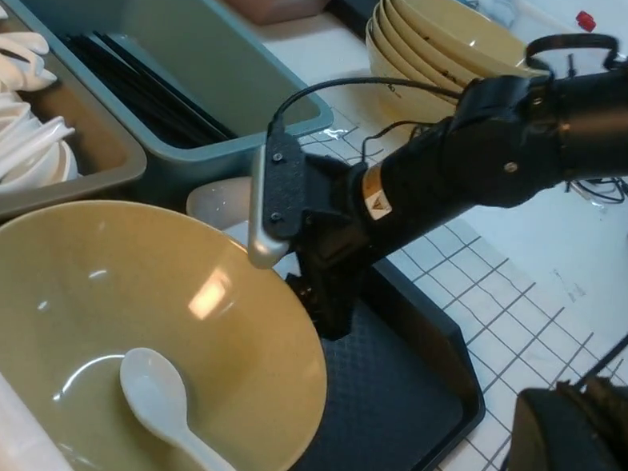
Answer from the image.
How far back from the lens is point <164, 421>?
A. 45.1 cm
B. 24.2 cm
A. 45.1 cm
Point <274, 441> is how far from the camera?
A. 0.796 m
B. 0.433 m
B. 0.433 m
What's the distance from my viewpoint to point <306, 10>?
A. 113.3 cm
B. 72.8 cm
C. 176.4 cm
A. 113.3 cm
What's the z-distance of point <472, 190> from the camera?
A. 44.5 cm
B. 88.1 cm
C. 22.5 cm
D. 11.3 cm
A. 44.5 cm
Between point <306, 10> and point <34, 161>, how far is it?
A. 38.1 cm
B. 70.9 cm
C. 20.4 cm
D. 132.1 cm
B. 70.9 cm
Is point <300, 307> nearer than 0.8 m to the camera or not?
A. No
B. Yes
B. Yes
